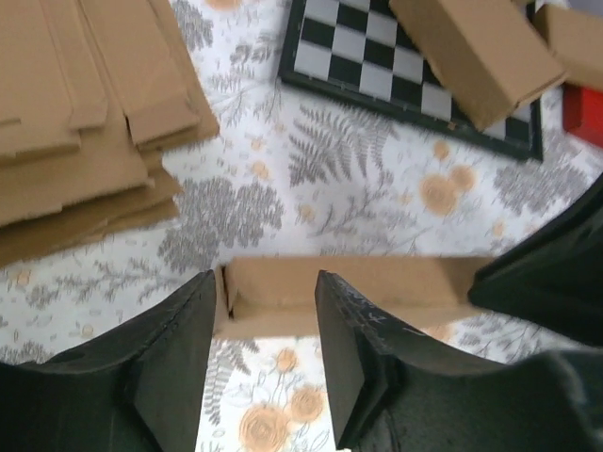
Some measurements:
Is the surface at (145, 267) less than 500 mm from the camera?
yep
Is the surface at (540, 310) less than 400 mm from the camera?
yep
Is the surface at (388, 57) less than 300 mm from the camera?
nope
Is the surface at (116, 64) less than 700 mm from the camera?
yep
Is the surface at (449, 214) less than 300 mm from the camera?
nope
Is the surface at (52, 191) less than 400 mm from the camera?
yep
